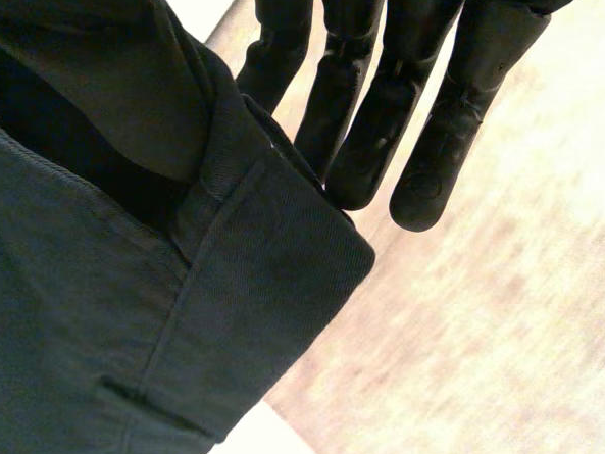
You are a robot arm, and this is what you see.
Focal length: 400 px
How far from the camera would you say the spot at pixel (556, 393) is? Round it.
54 centimetres.

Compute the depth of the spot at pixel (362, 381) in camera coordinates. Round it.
63 centimetres.

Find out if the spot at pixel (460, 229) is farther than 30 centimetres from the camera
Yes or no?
Yes.

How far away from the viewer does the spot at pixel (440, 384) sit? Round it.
59 centimetres.

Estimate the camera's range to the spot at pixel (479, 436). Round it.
56 centimetres.

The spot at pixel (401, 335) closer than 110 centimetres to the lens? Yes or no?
Yes.

